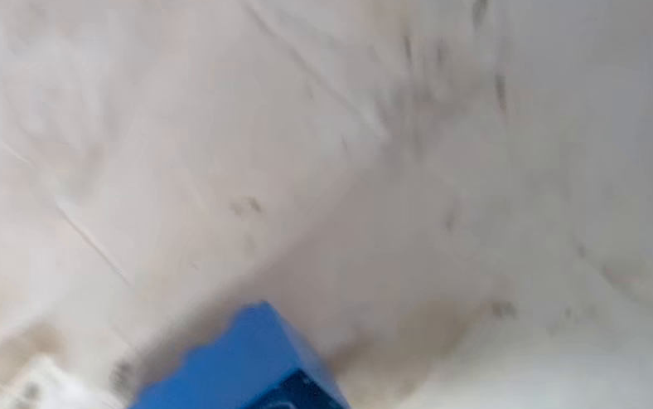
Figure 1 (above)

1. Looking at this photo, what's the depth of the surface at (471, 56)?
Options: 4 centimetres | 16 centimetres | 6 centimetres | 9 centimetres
16 centimetres
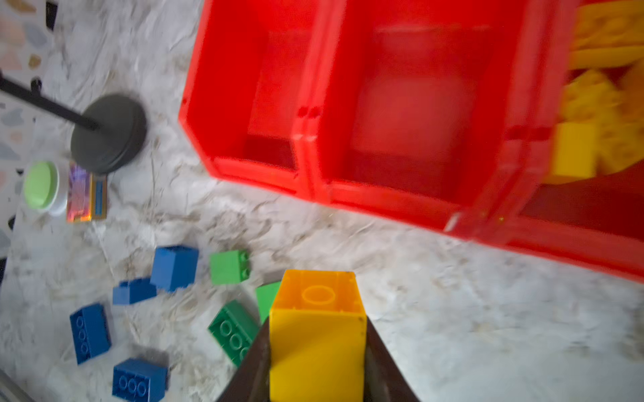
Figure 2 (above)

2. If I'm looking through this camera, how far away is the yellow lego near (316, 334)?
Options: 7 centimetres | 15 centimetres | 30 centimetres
7 centimetres
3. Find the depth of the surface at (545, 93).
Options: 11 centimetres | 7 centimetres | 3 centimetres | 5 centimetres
11 centimetres
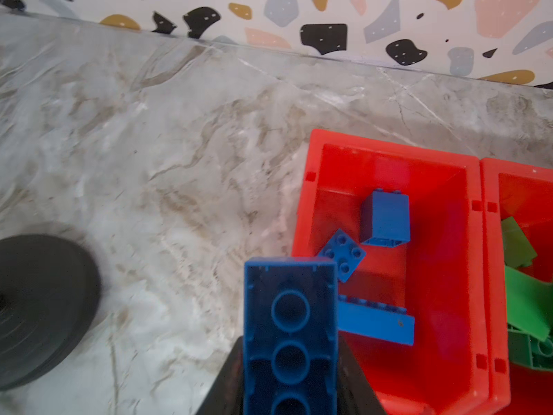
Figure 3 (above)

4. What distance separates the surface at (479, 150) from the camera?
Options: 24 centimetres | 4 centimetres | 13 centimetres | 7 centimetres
24 centimetres
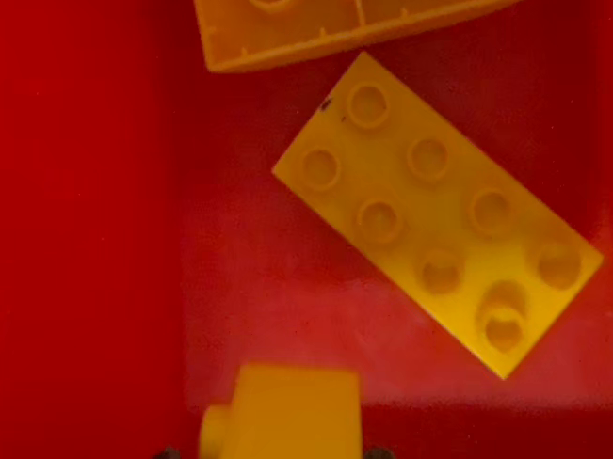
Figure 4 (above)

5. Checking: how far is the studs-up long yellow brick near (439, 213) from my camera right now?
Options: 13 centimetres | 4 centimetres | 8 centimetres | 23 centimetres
13 centimetres
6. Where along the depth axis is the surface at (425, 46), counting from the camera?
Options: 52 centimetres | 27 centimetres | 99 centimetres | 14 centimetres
14 centimetres
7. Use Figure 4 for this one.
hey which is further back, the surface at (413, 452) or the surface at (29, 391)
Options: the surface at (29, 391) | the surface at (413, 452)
the surface at (413, 452)
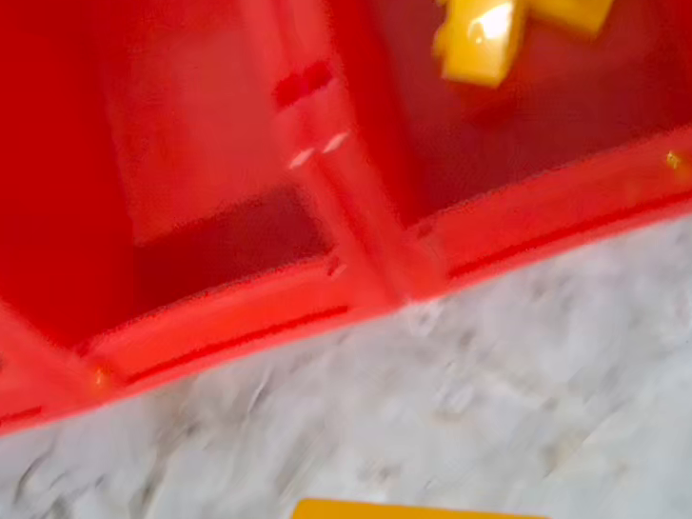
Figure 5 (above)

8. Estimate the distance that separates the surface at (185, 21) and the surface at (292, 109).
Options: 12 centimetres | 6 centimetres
12 centimetres
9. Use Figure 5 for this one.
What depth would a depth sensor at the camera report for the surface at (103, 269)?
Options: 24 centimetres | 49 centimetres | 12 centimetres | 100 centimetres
24 centimetres
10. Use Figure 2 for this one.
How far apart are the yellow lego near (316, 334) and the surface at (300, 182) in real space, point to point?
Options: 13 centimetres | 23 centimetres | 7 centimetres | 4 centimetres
13 centimetres
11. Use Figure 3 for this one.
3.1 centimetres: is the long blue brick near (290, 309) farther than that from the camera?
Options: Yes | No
Yes
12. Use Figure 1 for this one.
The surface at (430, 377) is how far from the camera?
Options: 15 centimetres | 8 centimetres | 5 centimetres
15 centimetres
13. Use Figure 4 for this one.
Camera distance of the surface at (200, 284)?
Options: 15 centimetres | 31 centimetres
15 centimetres
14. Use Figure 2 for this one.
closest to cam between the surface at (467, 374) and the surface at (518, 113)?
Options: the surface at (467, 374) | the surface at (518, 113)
the surface at (518, 113)
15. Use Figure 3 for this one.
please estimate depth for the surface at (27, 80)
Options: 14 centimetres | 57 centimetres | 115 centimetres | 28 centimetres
28 centimetres
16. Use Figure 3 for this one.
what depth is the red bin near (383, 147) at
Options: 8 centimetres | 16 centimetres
16 centimetres
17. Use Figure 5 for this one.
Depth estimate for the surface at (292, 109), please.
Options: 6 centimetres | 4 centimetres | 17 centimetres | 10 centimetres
17 centimetres
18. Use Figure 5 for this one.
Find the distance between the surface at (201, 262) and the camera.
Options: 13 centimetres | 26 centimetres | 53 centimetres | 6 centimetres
26 centimetres
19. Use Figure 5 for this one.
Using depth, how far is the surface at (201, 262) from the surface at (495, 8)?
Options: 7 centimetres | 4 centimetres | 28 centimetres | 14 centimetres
14 centimetres
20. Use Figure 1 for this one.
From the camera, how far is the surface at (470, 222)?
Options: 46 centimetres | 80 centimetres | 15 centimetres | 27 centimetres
15 centimetres
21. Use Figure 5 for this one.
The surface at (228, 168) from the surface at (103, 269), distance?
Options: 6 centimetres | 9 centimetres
6 centimetres
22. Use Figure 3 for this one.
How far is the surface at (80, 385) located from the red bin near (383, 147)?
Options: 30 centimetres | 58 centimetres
30 centimetres
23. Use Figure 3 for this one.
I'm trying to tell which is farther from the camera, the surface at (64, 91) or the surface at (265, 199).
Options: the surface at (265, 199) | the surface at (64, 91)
the surface at (64, 91)
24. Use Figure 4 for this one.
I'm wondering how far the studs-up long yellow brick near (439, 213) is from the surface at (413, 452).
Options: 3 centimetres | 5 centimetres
5 centimetres
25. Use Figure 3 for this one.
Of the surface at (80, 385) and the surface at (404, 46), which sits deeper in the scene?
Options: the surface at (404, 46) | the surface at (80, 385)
the surface at (404, 46)
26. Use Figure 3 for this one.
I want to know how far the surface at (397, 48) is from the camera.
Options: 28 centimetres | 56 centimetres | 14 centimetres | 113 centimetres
28 centimetres
